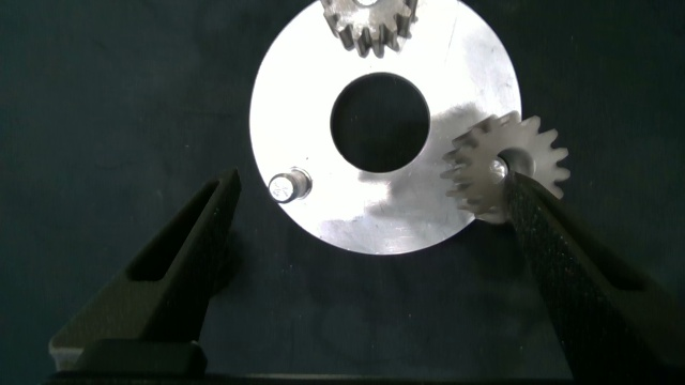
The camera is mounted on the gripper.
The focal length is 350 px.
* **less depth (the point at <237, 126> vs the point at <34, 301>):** the point at <237, 126>
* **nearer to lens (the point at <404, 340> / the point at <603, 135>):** the point at <603, 135>
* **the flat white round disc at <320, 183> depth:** 7.3in
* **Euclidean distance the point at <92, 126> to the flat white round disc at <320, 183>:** 5.7in
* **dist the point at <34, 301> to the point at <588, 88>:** 13.8in
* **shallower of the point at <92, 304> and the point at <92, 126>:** the point at <92, 304>
